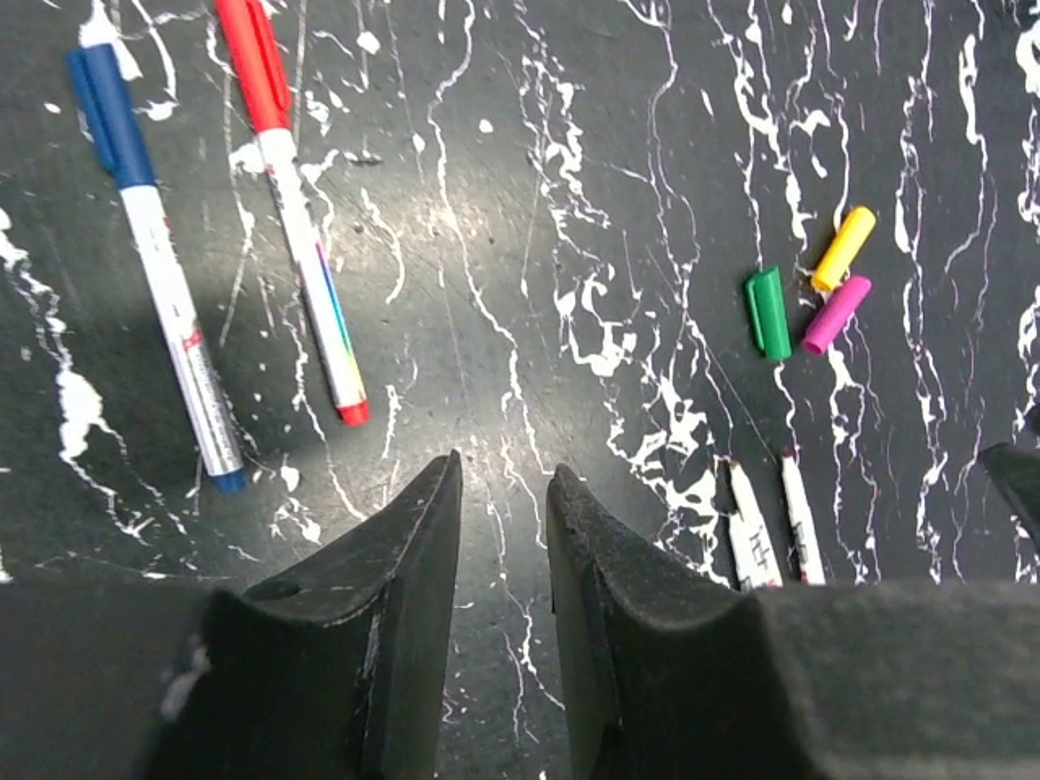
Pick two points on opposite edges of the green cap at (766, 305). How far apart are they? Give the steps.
Actual size ≈ 4.1 cm
Endpoints: (760, 271), (777, 359)
Size in pixels = √((777 − 760)² + (359 − 271)²) = 90 px
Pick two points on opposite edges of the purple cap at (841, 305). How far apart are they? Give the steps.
Actual size ≈ 4.4 cm
Endpoints: (810, 349), (864, 276)
Size in pixels = √((864 − 810)² + (349 − 276)²) = 91 px
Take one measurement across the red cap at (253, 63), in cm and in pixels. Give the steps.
Actual size ≈ 1.4 cm
Endpoints: (236, 69), (278, 56)
Size in pixels = √((278 − 236)² + (69 − 56)²) = 44 px
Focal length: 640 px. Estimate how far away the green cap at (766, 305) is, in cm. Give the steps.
Distance from the camera = focal length × actual size ÷ size in pixels = 640 × 4.1 ÷ 90 = 29.2 cm
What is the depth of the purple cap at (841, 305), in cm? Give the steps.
Distance from the camera = focal length × actual size ÷ size in pixels = 640 × 4.4 ÷ 91 = 30.9 cm
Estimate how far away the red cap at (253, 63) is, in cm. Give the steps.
Distance from the camera = focal length × actual size ÷ size in pixels = 640 × 1.4 ÷ 44 = 20.4 cm
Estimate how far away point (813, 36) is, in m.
0.286
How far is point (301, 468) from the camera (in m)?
0.227
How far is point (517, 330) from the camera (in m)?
0.251
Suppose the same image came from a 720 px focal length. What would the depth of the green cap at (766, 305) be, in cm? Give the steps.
Distance from the camera = focal length × actual size ÷ size in pixels = 720 × 4.1 ÷ 90 = 32.8 cm
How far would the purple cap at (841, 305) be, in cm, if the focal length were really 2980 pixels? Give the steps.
Distance from the camera = focal length × actual size ÷ size in pixels = 2980 × 4.4 ÷ 91 = 144.1 cm
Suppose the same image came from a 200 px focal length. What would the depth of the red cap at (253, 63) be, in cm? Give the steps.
Distance from the camera = focal length × actual size ÷ size in pixels = 200 × 1.4 ÷ 44 = 6.4 cm
